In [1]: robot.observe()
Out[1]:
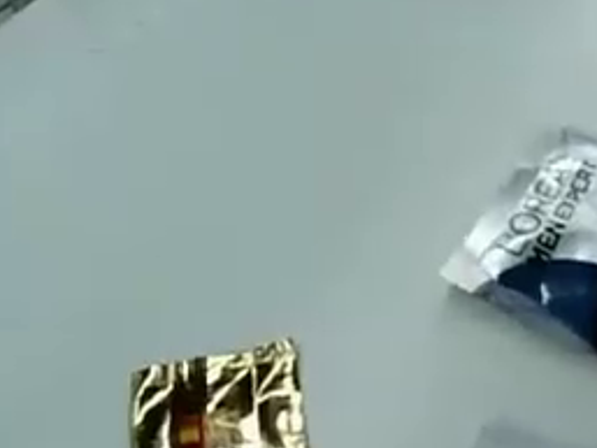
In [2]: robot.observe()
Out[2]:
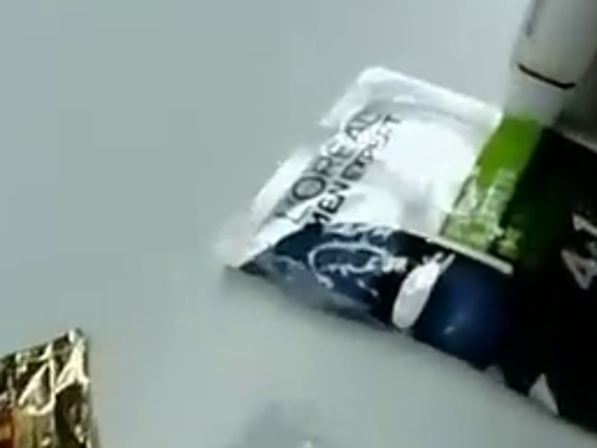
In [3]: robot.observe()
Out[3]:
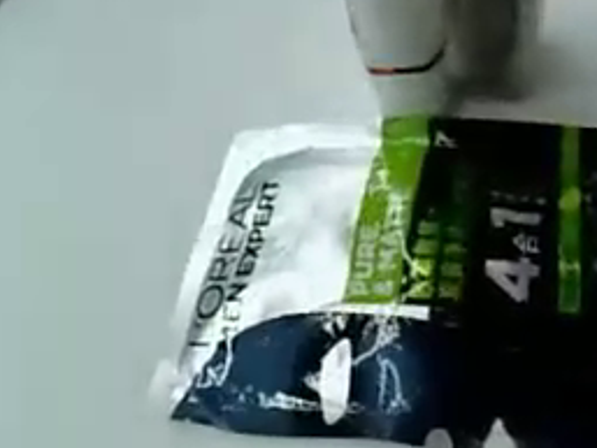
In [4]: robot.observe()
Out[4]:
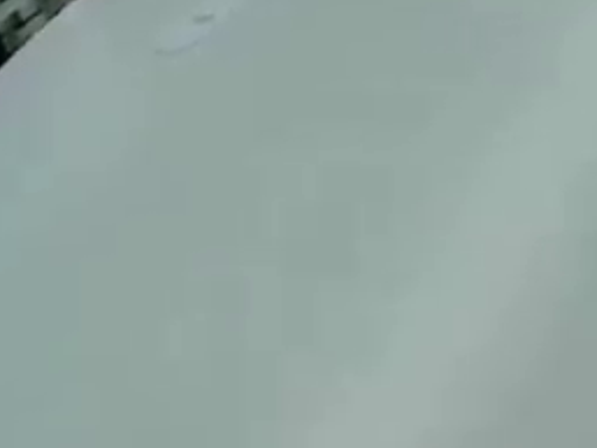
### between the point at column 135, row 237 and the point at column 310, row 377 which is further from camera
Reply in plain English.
The point at column 135, row 237 lies farther out.

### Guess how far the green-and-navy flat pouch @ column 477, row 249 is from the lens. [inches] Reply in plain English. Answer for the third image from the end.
Estimated at 6.1 inches.

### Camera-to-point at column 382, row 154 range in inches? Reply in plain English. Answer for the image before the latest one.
Its depth is about 6.8 inches.

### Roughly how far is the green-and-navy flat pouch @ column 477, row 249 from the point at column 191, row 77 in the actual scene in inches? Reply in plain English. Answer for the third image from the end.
About 6.2 inches, straight-line.

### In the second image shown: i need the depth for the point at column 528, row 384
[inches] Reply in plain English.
About 5.0 inches.

